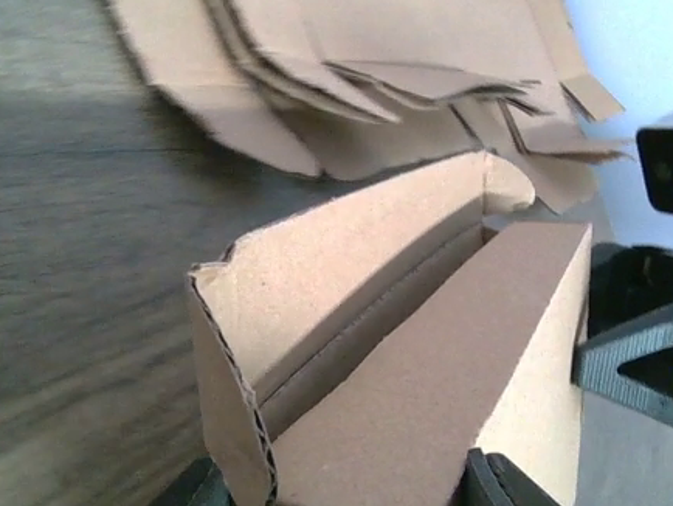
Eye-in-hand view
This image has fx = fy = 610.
(1) Which is closer to where the photo was taken from, the surface at <442, 182> or the surface at <492, 303>?
Solution: surface at <492, 303>
(2) Is the distance from the camera to the surface at <434, 118> greater than the distance to the surface at <163, 379>?
Solution: yes
(3) What's the distance from my viewpoint to the surface at <493, 474>, in millimeters? Digits only.
Solution: 82
(4) What is the depth value of the surface at <55, 180>, in millimeters? Digits only.
Solution: 181
